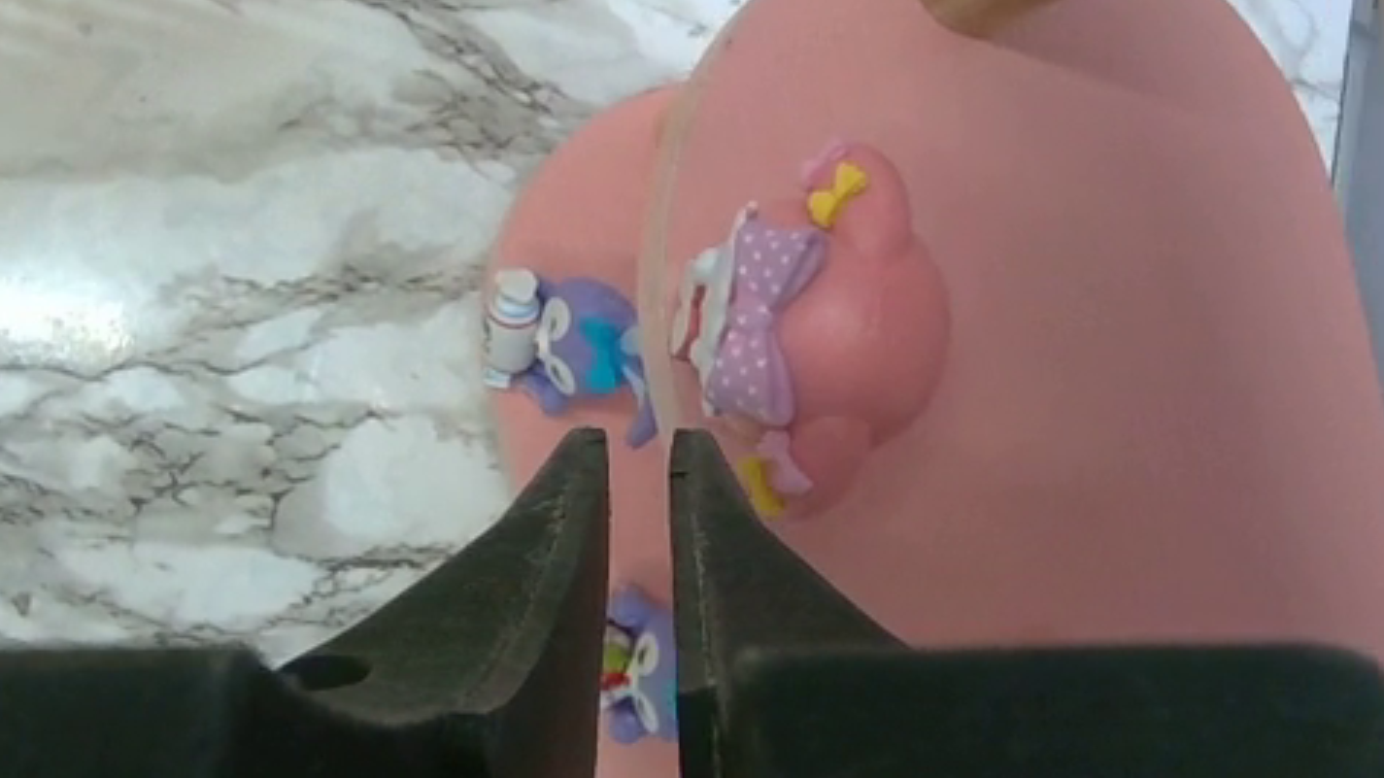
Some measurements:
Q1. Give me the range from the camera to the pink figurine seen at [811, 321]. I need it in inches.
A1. 6.6 inches.

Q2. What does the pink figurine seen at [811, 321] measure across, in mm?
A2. 41 millimeters.

